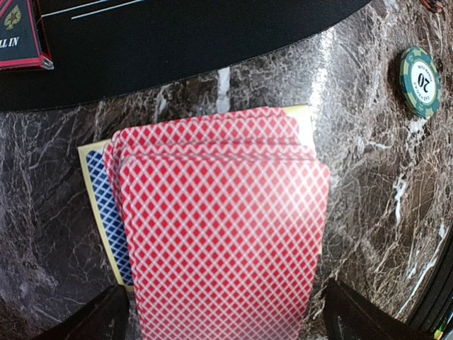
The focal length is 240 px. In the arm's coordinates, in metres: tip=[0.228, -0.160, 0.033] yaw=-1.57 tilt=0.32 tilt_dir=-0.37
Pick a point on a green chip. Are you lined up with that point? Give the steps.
Green chip: at (419, 76)
Spot straight below the gripper: (226, 299)
Offset right in the image ≈ 0.118 m
Offset up in the image ≈ 0.105 m
Image right, in the arm's axes = (cos(yaw), sin(yaw)) = (cos(-1.57), sin(-1.57)) = (0.001, -1.000)
Image up, in the arm's axes = (-sin(yaw), cos(yaw)) = (1.000, 0.001)
Move = offset right · image right + offset up · image up = 0.118 · (0.001, -1.000) + 0.105 · (1.000, 0.001) = (0.105, -0.118) m
Goal = tip + move = (0.228, -0.160) + (0.105, -0.118) = (0.333, -0.278) m
Length of the move = √(0.105² + (-0.118)²) = 0.158 m
Lined up (within 0.02 m)? 0.158 ≥ 0.02, so no
